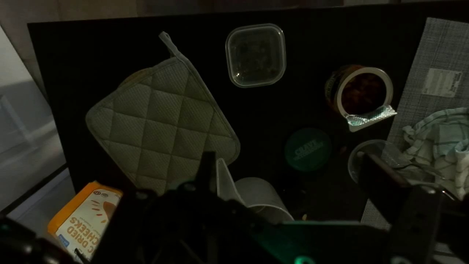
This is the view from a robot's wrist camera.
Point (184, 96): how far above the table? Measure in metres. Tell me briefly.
Its height is 0.018 meters.
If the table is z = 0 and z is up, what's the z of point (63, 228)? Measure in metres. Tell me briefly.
It's 0.092 meters up.
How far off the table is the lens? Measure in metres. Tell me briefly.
The camera is at 0.455 meters.
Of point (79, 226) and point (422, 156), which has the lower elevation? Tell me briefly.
It's point (422, 156).
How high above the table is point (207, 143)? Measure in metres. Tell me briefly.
It's 0.019 meters up.
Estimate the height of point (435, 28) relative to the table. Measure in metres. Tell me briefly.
Its height is 0.000 meters.
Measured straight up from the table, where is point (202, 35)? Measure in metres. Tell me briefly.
Its height is 0.000 meters.
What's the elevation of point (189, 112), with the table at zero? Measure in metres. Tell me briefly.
It's 0.019 meters up.
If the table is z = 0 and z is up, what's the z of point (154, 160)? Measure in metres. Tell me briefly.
It's 0.018 meters up.
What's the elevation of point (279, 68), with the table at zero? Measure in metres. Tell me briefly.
It's 0.017 meters up.
